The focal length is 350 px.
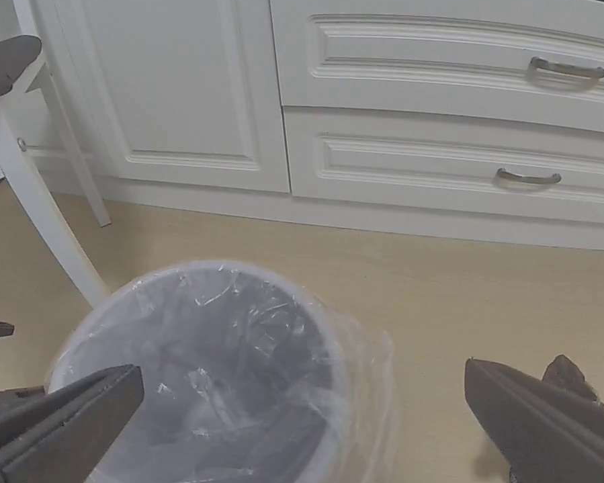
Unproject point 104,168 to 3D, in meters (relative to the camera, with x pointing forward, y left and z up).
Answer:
(0.702, 0.443, 0.154)

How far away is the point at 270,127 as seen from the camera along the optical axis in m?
0.54

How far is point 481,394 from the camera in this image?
88 mm

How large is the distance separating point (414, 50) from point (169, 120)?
0.42 metres

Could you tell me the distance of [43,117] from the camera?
2.079 ft

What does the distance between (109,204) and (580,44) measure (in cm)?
96.1

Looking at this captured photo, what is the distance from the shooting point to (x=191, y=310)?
318 mm

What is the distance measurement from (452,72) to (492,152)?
0.15 m

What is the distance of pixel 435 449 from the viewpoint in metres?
0.40

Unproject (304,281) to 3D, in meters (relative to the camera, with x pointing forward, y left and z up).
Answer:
(0.601, -0.005, -0.068)

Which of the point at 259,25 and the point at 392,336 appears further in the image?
the point at 392,336

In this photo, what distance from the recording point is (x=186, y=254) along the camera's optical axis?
0.66m

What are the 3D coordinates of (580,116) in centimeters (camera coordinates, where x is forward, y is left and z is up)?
(39.1, -39.6, 16.4)

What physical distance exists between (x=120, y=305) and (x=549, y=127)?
0.58 m

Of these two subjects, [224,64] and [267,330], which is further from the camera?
[224,64]

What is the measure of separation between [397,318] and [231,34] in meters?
0.49

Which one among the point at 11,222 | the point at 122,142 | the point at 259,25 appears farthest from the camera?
the point at 11,222

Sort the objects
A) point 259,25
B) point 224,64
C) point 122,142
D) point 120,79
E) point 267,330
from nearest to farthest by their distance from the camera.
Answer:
point 267,330 < point 259,25 < point 224,64 < point 120,79 < point 122,142

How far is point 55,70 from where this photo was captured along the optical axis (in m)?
0.54

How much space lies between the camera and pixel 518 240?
1.978 feet

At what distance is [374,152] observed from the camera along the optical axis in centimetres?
53.2

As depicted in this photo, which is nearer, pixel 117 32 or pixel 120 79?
pixel 117 32

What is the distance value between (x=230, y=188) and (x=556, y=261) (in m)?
0.64
